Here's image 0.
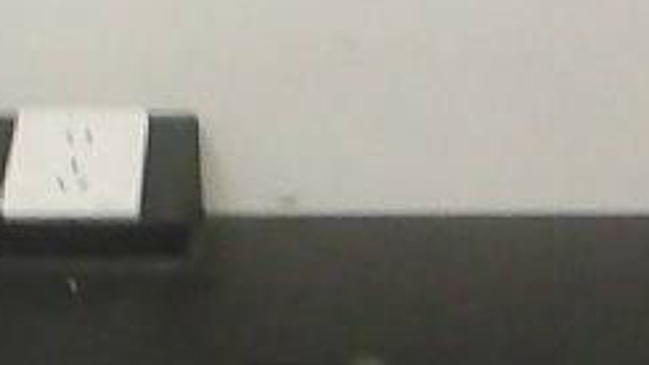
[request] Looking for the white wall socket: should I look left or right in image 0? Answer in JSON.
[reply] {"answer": "left"}
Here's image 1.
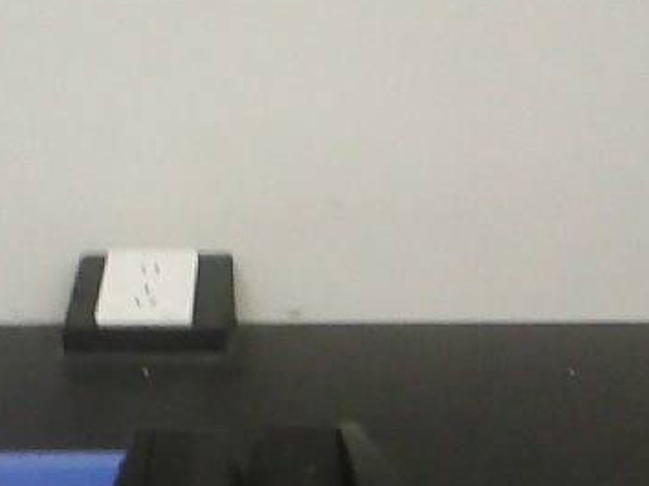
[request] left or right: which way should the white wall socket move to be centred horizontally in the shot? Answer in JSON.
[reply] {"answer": "right"}
